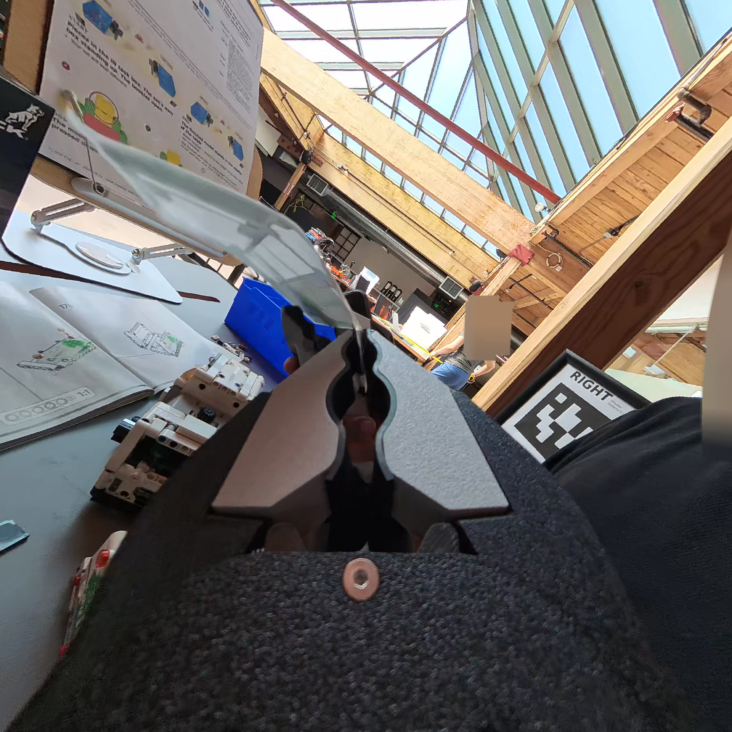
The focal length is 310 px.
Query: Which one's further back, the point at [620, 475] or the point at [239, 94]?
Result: The point at [239, 94]
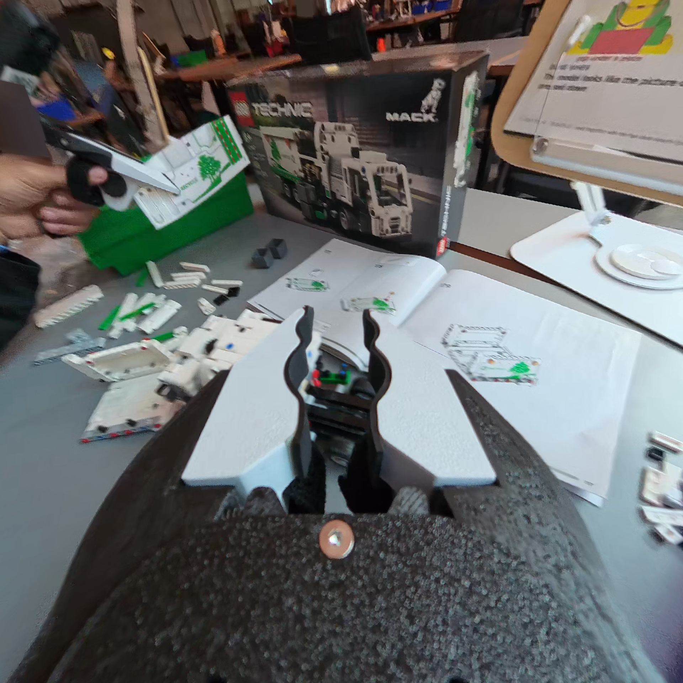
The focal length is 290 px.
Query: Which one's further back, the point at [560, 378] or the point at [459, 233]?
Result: The point at [459, 233]
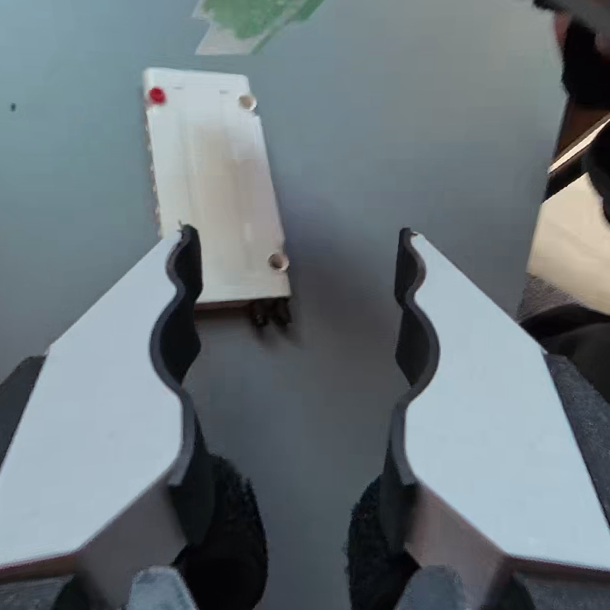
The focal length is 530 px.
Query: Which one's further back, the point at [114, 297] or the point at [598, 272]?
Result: The point at [598, 272]
